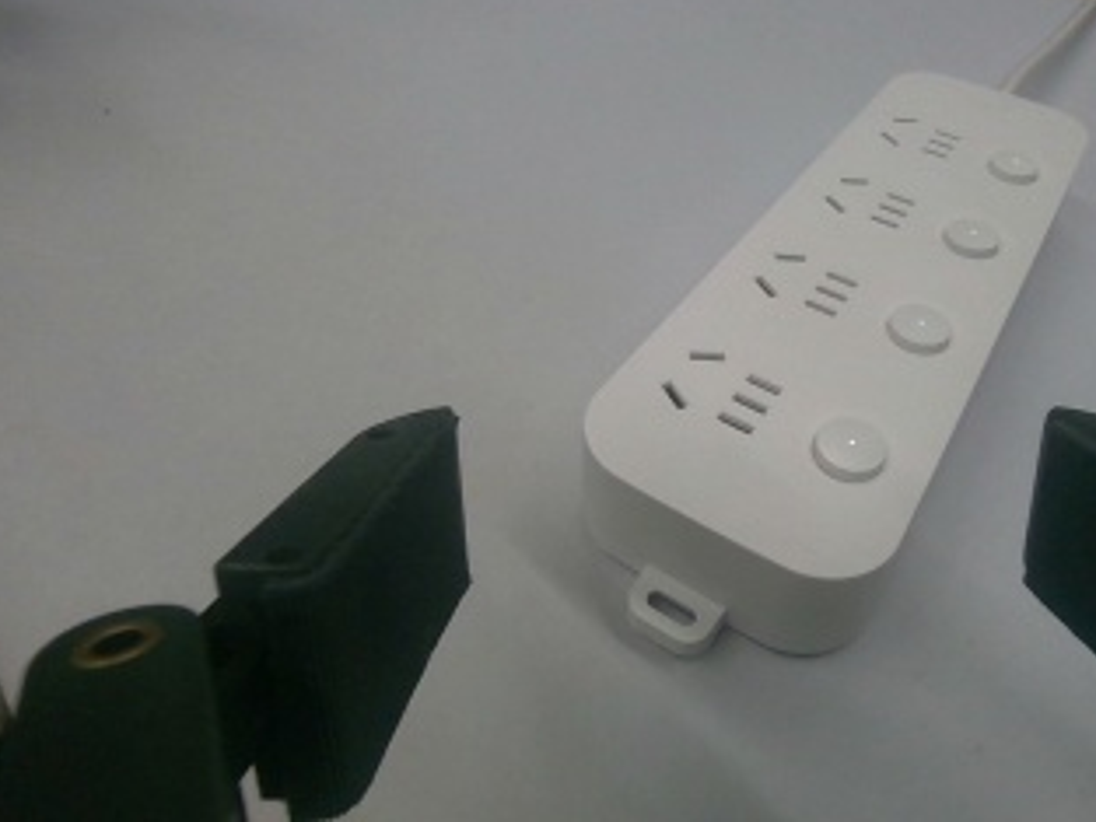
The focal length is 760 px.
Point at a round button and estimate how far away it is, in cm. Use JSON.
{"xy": [849, 449], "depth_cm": 15.0}
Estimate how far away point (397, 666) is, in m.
0.076
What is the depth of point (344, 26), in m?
0.329
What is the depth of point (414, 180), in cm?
25.7
